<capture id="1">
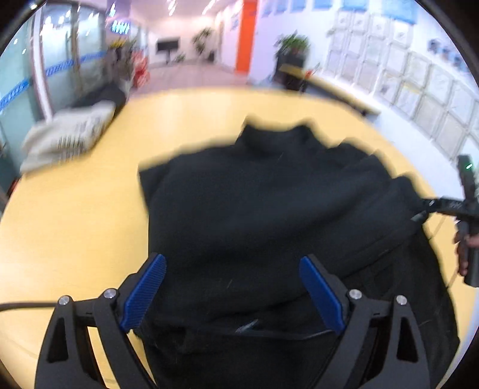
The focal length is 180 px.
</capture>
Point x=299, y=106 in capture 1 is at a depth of 55.3 cm.
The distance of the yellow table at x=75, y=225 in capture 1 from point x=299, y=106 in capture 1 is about 69.6 cm.
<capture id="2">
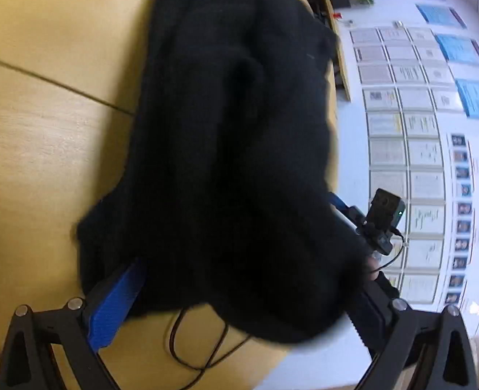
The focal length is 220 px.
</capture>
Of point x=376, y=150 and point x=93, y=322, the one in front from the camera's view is point x=93, y=322.
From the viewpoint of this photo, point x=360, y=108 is 165.6 cm away.
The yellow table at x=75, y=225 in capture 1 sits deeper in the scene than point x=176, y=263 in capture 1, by 4.3 cm.
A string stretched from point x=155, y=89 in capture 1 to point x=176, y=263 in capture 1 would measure 419.5 cm.
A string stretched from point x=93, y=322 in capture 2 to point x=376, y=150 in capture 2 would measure 195.0 cm.
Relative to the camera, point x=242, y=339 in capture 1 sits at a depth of 12.3 cm.
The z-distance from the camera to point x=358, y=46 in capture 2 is 170.4 cm.
